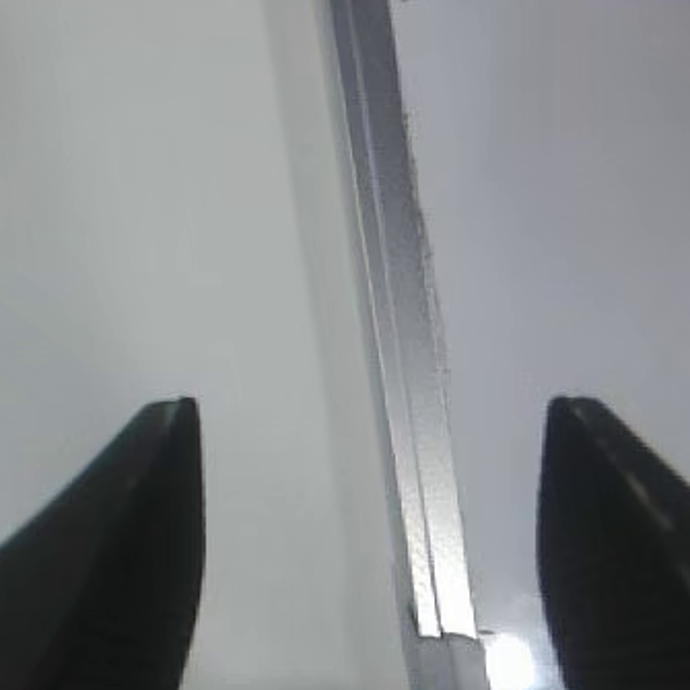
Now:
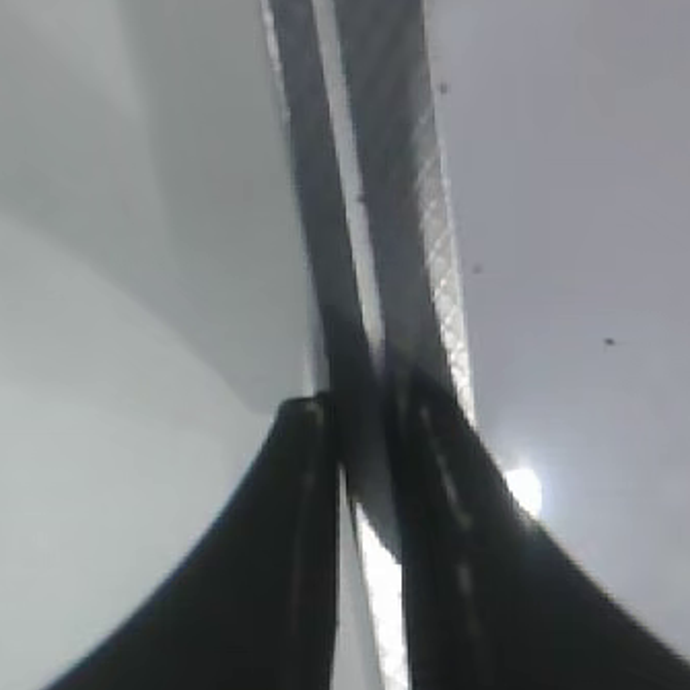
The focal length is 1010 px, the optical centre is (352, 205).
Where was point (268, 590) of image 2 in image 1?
on the gripper
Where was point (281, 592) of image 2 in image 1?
on the gripper
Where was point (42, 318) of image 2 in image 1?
out of view
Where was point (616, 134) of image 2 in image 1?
out of view
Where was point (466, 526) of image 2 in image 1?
on the gripper
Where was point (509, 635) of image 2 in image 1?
on the gripper
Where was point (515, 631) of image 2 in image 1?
on the gripper
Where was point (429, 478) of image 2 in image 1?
on the gripper
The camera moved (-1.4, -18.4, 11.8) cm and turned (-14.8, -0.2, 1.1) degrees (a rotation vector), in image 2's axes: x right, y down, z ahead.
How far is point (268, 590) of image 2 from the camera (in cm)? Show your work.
Same point in image 1: it moves with the camera, so can't triangulate
Estimated depth ≈ 7.8 cm
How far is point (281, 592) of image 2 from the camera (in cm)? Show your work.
Same point in image 1: it moves with the camera, so can't triangulate
Estimated depth ≈ 7.8 cm
